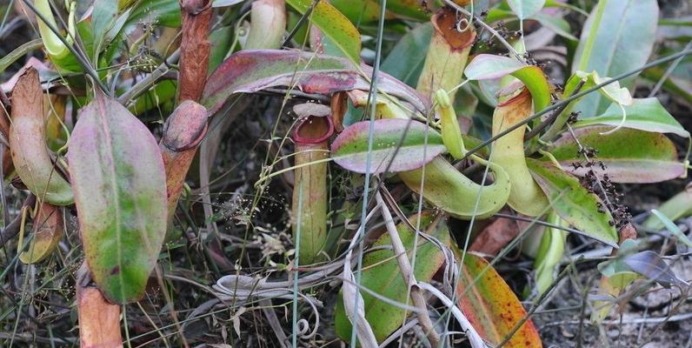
How far is the dark seed cluster at <602, 188> from where the picture was taken?
79.2 centimetres.
What distance is the green leaf at <296, 76> from the camera at?
82.4 centimetres.
The leaf blade at <118, 197> is how far from the camera?
71.2 centimetres.
nearer the camera? the surface at <136, 241> or the pitcher mouth at <313, 130>
The surface at <136, 241>.
